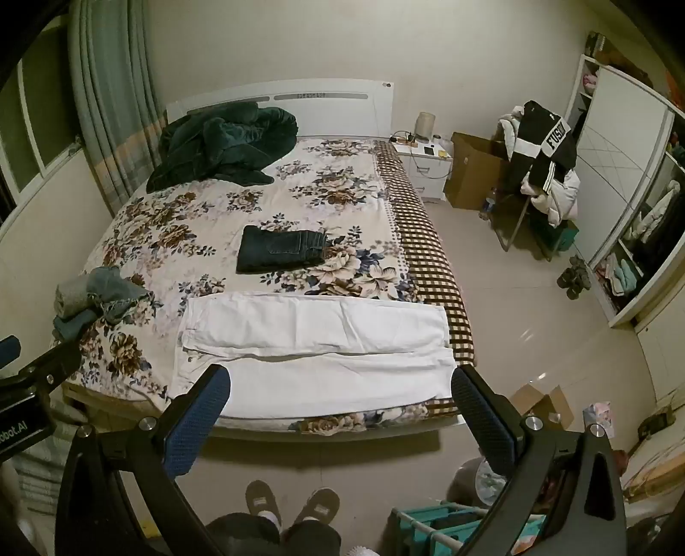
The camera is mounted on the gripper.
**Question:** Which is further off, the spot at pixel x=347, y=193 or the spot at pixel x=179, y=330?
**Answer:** spot at pixel x=347, y=193

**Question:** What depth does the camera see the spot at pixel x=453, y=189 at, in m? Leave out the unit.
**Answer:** 1.957

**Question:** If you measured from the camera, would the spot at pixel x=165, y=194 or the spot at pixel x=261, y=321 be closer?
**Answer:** spot at pixel x=261, y=321

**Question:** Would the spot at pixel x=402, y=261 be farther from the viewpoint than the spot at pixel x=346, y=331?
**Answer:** Yes

